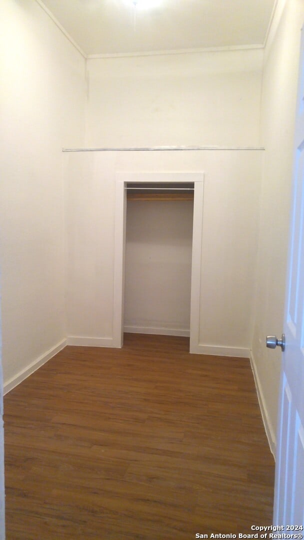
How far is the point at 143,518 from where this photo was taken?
1.91m

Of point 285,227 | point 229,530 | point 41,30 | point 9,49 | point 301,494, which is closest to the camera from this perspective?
point 301,494

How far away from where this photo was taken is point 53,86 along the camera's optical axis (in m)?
3.86

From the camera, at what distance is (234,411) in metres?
2.97

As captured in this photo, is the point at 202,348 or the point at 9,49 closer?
the point at 9,49

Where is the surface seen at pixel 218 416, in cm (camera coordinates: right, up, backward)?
(50, -111, -289)

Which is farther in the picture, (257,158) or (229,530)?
(257,158)

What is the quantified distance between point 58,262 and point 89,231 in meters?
0.48

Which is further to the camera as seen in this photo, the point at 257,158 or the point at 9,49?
the point at 257,158

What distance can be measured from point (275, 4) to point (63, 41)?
7.07ft

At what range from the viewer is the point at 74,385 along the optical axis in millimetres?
3357

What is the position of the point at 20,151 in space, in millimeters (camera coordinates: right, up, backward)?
(-1113, 1003, -3232)

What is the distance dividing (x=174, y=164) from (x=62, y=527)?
334 cm

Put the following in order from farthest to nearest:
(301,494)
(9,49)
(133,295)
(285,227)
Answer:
(133,295) > (9,49) > (285,227) > (301,494)

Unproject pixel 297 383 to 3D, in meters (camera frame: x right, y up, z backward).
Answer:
(0.46, -0.36, -1.21)

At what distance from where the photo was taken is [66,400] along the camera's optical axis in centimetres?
309

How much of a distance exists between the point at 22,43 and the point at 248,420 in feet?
11.6

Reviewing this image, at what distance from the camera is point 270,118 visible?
3.47m

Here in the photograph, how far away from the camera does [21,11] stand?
317cm

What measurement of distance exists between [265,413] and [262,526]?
101 cm

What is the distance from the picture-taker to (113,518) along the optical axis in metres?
1.90

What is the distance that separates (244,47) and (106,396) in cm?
409

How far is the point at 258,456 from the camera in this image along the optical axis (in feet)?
7.93
